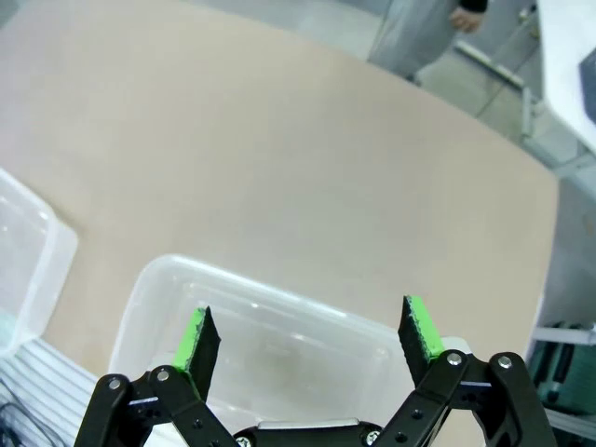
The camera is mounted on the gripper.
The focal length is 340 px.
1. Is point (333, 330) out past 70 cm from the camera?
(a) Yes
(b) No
(b)
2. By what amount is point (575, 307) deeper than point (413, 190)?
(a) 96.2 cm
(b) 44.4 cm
(a)
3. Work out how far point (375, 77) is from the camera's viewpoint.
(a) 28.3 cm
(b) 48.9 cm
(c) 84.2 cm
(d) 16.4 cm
(b)
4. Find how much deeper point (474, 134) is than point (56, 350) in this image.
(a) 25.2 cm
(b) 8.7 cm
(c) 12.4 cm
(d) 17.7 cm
(c)
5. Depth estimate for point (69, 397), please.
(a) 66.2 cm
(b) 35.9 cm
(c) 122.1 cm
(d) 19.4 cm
(b)
